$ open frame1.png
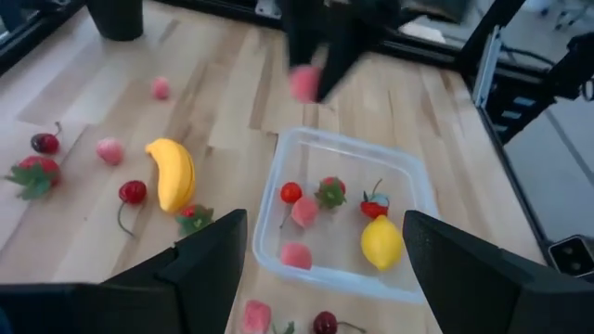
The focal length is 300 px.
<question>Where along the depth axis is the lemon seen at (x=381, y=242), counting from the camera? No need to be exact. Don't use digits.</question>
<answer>Thirty-one centimetres</answer>
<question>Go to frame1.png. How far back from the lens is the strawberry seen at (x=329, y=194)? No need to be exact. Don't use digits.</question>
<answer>Thirty-four centimetres</answer>
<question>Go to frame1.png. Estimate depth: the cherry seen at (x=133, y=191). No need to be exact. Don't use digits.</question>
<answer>Thirty centimetres</answer>
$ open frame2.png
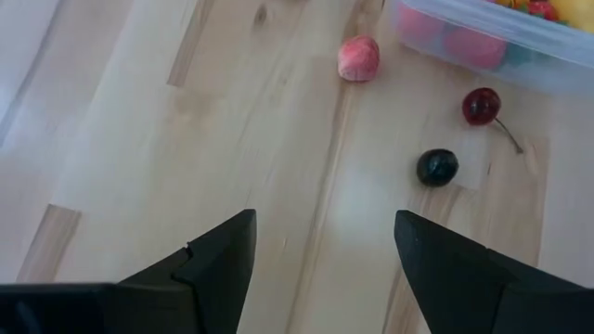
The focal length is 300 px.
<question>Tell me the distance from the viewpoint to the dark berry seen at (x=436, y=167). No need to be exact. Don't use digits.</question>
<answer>Eighteen centimetres</answer>
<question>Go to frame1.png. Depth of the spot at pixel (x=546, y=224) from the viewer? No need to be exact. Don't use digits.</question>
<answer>Forty-two centimetres</answer>
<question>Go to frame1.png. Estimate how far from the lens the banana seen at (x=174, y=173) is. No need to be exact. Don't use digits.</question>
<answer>Thirty-one centimetres</answer>
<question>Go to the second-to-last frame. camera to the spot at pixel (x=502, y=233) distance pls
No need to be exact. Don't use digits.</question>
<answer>Forty centimetres</answer>
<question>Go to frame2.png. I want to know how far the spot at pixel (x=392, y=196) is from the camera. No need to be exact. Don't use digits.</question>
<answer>Nineteen centimetres</answer>
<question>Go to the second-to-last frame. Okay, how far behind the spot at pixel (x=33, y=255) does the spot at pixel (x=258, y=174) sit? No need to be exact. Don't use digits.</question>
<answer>Ten centimetres</answer>
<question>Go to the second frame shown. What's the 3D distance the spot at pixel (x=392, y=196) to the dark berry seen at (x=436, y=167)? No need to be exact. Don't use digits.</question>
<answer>Three centimetres</answer>
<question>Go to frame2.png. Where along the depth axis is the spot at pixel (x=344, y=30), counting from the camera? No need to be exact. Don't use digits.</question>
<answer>Twenty-one centimetres</answer>
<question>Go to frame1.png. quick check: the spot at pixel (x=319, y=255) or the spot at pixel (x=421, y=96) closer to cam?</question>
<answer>The spot at pixel (x=319, y=255)</answer>
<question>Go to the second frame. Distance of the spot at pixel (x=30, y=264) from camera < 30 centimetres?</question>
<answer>Yes</answer>
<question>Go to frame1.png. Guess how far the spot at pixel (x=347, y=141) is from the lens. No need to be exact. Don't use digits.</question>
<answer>Thirty-five centimetres</answer>
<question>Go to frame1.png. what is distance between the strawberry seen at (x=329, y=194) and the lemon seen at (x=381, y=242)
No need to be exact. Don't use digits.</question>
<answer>Seven centimetres</answer>
